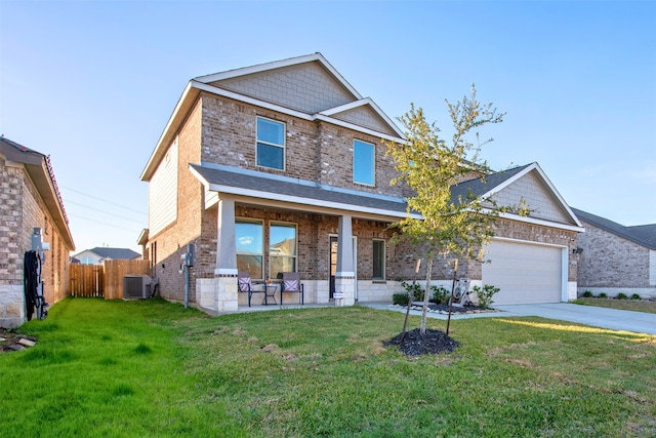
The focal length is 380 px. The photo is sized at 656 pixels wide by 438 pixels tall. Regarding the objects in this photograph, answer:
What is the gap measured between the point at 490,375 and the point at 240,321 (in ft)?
18.4

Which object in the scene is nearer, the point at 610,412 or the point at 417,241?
the point at 610,412

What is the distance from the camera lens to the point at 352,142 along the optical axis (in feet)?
46.0

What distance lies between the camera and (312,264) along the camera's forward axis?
12.8 metres

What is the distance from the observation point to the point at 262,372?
4.78 m

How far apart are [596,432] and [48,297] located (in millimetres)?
13505

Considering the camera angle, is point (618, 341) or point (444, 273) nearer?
point (618, 341)

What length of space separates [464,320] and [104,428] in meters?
8.23

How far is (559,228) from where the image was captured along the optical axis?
52.4 feet

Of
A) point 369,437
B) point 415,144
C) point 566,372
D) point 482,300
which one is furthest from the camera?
point 482,300

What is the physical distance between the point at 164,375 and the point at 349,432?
2633 millimetres

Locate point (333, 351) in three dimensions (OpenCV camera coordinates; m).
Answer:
(0.09, 2.02, 5.89)

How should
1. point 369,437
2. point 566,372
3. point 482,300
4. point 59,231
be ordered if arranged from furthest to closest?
point 59,231 > point 482,300 > point 566,372 > point 369,437

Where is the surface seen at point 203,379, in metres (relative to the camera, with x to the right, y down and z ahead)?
(-1.49, 1.92, 4.61)

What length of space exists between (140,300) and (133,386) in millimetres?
13390

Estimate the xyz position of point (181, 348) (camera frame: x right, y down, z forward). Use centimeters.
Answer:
(-239, 211, 630)

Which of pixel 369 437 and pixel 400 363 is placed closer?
pixel 369 437

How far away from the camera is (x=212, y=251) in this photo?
1107cm

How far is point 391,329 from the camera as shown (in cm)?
761

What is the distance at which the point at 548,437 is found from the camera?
3.14m

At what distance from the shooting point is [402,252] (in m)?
14.8

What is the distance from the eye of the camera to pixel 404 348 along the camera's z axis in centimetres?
604

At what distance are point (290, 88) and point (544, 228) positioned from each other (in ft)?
37.5
